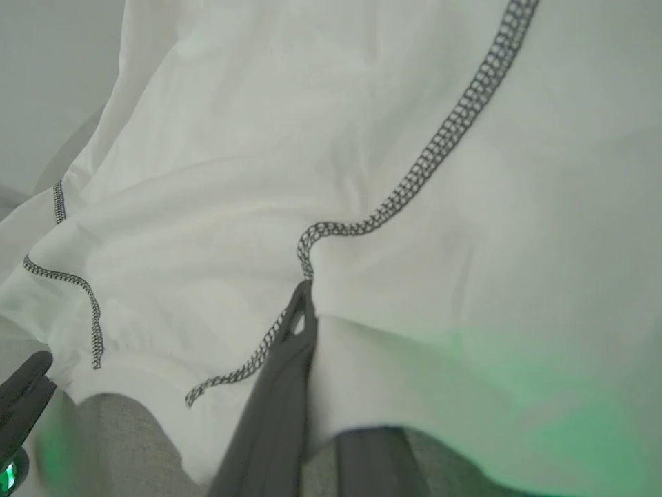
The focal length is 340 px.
Question: In terms of distance to the camera, which is greater: point 274,197 or point 72,24?
Answer: The farther one is point 72,24.

Question: Point 70,121 nearer to the lens than point 9,59? (yes/no)
Answer: no

Question: How far apart, point to point, are point 70,121 and point 72,24?
Answer: The distance is about 7.9 in.

Question: In this picture, how far from the camera is point 18,76?
Answer: Point 18,76 sits about 19.9 in away.

